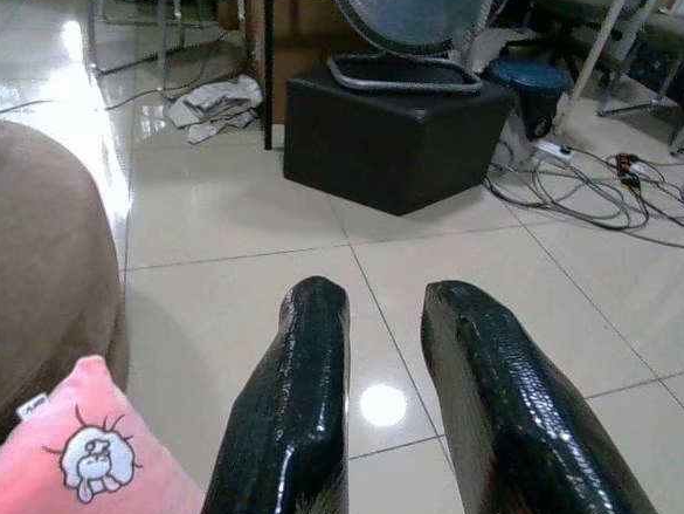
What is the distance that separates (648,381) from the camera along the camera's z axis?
935 mm

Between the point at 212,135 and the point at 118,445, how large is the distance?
1.139 m

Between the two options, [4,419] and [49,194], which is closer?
[4,419]

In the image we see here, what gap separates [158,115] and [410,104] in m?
0.871

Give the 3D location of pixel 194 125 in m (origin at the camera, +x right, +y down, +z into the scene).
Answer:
(-0.455, -0.404, 1.474)

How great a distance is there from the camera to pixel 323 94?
1.125 meters

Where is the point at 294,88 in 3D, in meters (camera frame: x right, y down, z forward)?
(-0.116, -0.407, 1.152)

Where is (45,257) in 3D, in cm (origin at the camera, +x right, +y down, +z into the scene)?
(-35.8, 0.0, 57.7)

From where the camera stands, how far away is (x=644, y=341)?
1009 mm

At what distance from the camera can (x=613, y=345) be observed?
0.992 metres

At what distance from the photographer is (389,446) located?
0.802 meters

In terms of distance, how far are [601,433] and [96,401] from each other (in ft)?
1.698

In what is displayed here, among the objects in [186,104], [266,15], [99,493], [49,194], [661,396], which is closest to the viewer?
[99,493]

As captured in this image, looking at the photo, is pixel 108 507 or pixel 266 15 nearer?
pixel 108 507

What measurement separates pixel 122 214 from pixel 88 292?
53.5 cm

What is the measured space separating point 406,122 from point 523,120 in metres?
0.477

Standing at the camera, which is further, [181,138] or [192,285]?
[181,138]

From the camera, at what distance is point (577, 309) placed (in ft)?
3.474

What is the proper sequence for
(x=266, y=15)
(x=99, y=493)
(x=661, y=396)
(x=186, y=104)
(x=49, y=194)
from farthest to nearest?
(x=186, y=104) > (x=266, y=15) > (x=661, y=396) > (x=49, y=194) > (x=99, y=493)

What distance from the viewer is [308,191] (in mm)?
1297

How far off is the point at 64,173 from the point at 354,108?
63.5 centimetres

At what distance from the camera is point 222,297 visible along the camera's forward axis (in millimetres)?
991

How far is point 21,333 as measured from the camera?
0.507 m
